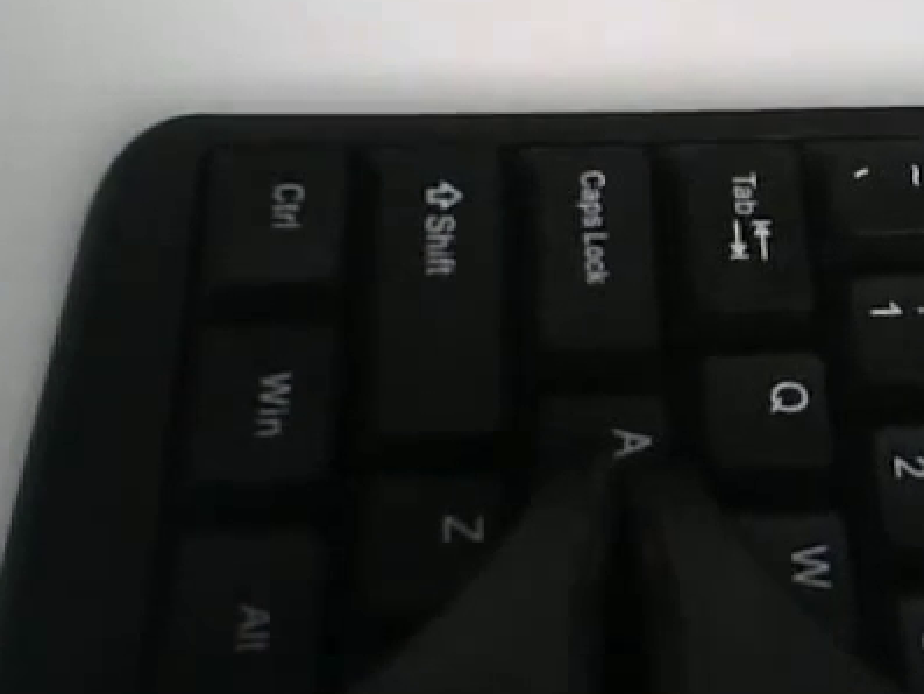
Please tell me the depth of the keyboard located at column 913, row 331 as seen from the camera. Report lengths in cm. 13.7
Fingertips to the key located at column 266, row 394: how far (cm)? 4.5
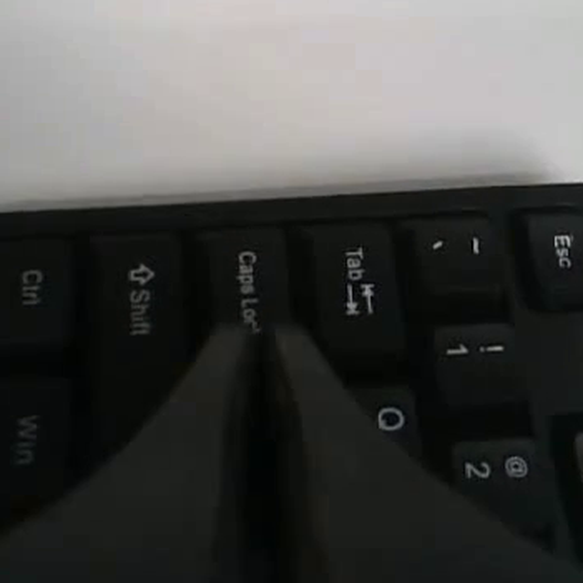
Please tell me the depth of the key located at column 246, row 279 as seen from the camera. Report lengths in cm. 14.2
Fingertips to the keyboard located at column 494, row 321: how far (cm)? 4.8
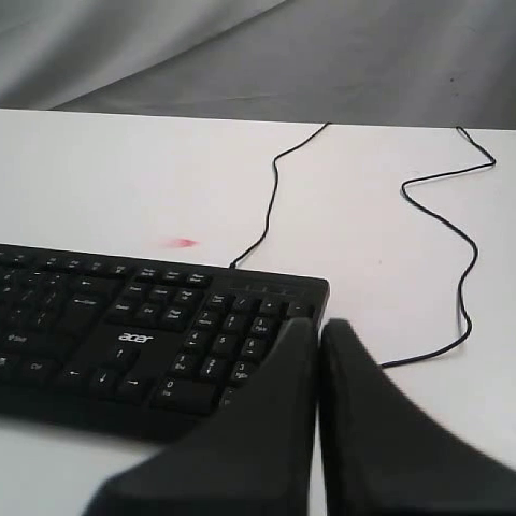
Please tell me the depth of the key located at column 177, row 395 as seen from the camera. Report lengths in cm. 29.5
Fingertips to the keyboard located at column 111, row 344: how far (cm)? 24.3
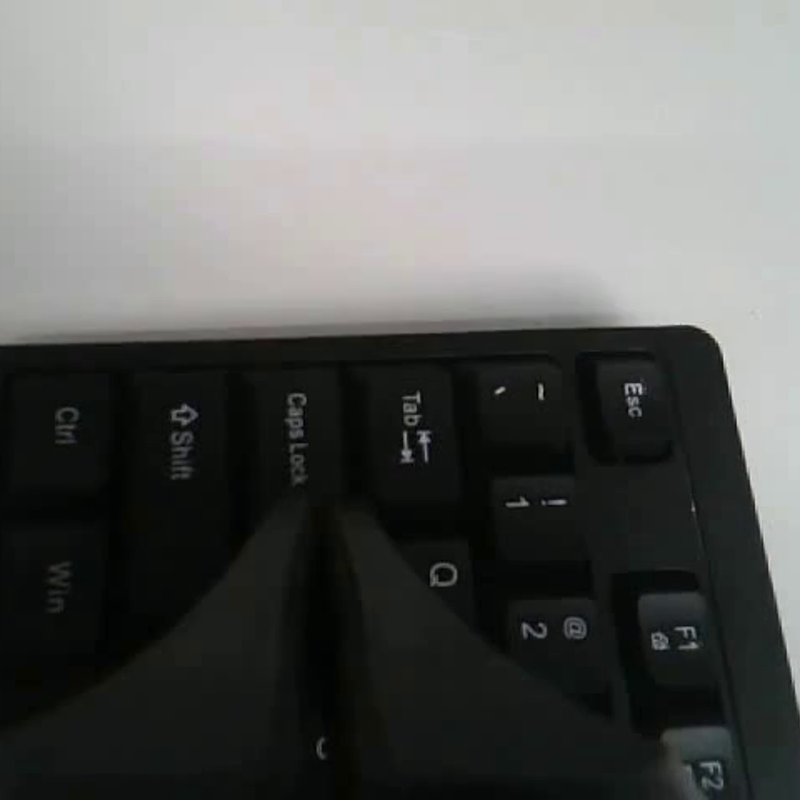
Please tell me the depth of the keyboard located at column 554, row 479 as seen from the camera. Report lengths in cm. 13.4
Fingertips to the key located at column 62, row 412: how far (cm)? 5.1
